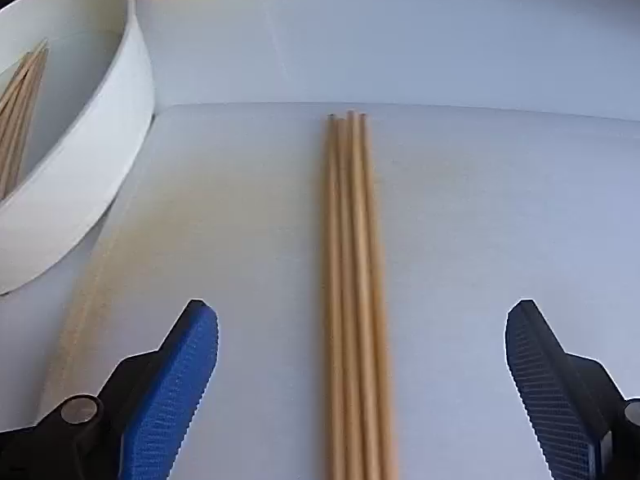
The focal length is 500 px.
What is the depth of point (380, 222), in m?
0.26
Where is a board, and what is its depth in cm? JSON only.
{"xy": [602, 208], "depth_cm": 24.4}
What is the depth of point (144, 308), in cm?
25.0
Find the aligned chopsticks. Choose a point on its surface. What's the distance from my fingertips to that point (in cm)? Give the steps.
Where the fingertips would meet: at (366, 332), depth: about 12.9 cm
Aligned chopsticks: at (361, 340), depth: about 21.8 cm
Forward = object depth - fingertip depth = 21.8 - 12.9 = 8.9 cm
Right of the fingertips: about -0.2 cm
Down from the fingertips: about 2.9 cm
Straight-line distance = sqrt(forward^2 + right^2 + down^2) = sqrt(8.9^2 + (-0.2)^2 + 2.9^2) = 9.4 cm
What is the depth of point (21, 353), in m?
0.25
